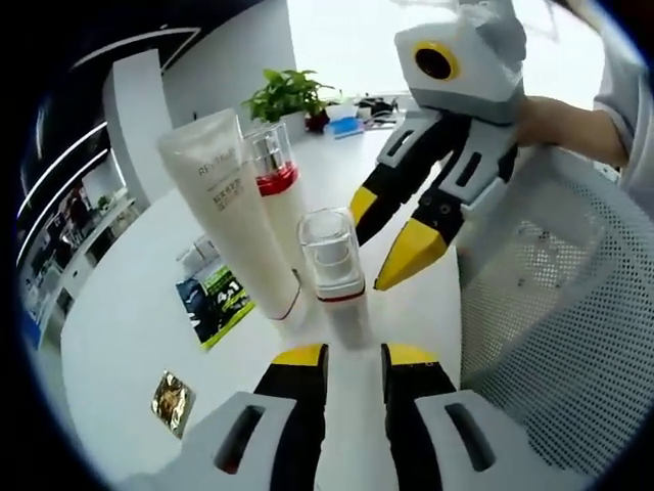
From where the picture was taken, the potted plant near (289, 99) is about 27.3 inches away.
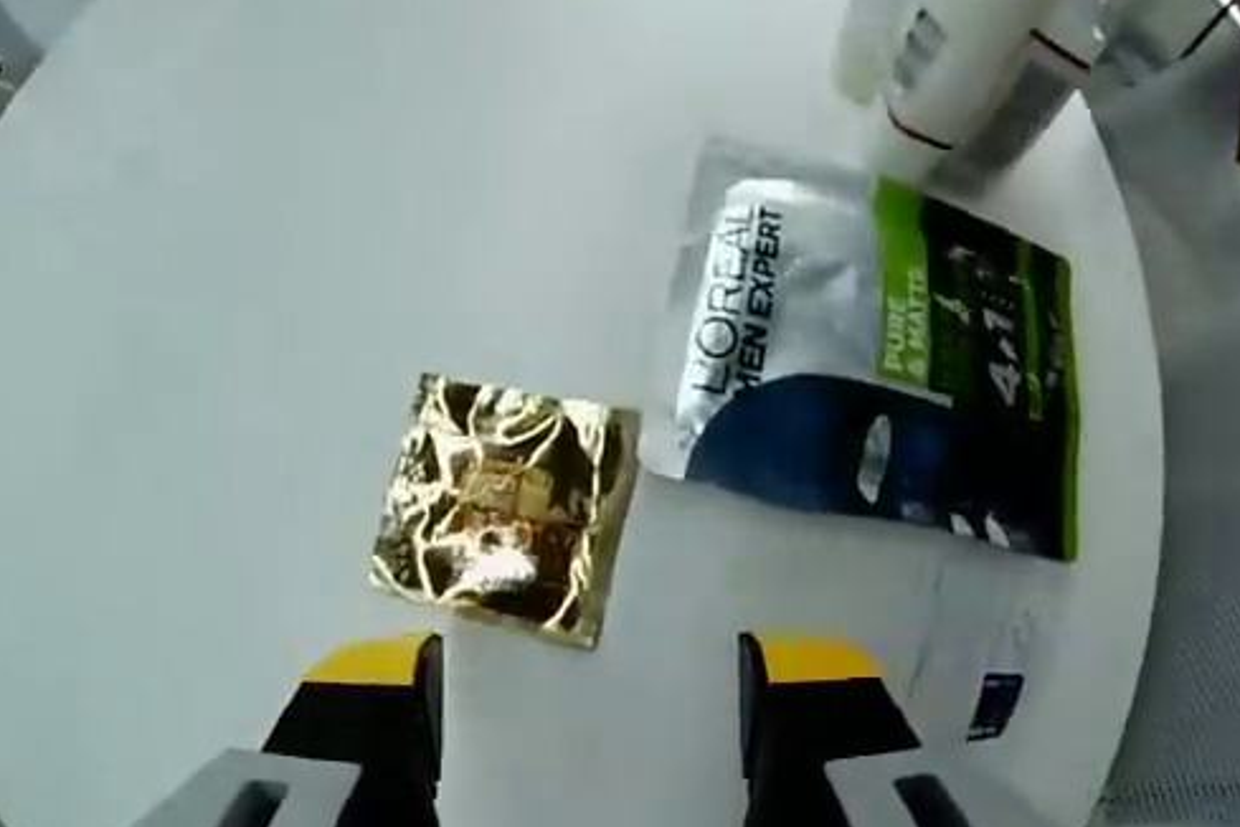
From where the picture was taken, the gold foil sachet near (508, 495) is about 5.5 inches away.
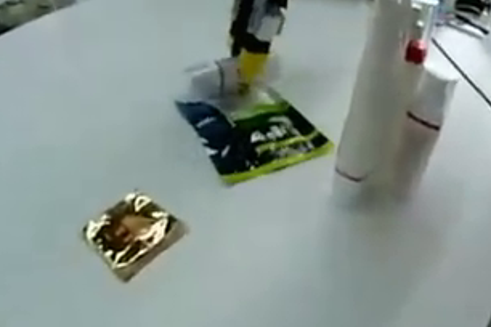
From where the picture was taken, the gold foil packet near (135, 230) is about 10.2 inches away.
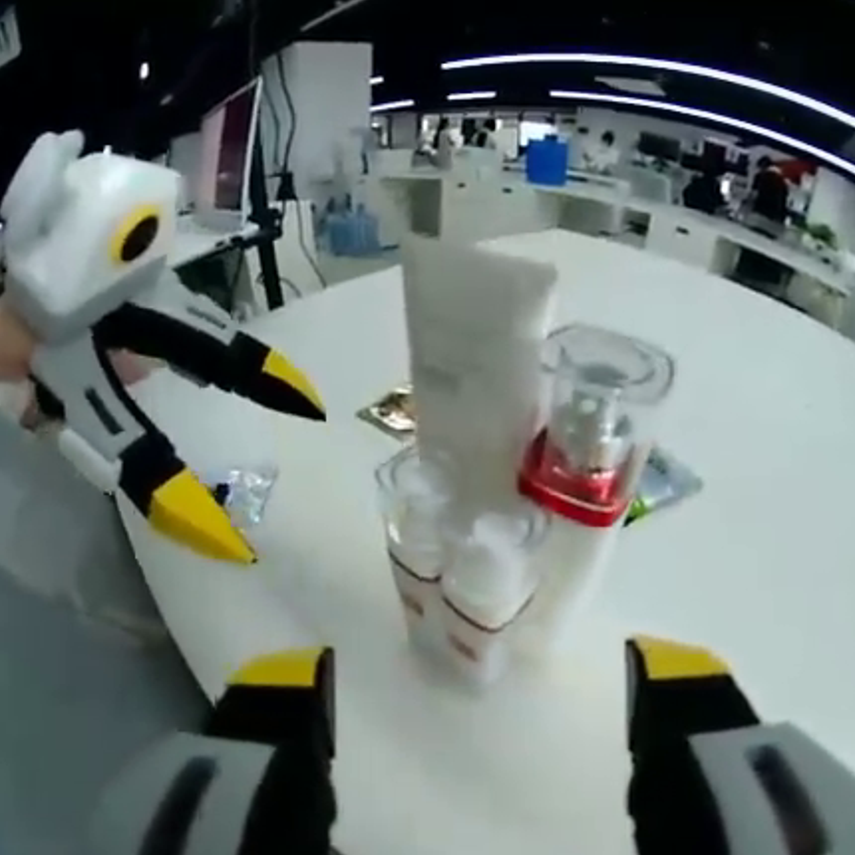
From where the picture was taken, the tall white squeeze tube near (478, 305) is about 4.7 inches away.
